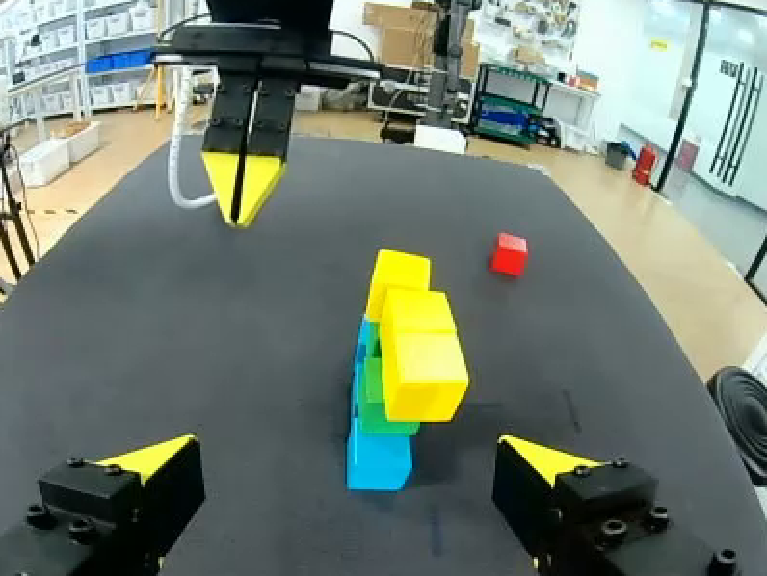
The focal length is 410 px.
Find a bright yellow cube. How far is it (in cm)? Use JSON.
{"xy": [413, 313], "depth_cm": 19.1}
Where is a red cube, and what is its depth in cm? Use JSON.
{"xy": [511, 247], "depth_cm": 37.6}
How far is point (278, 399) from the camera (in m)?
0.25
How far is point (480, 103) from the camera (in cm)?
355.3
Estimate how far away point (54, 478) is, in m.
0.06
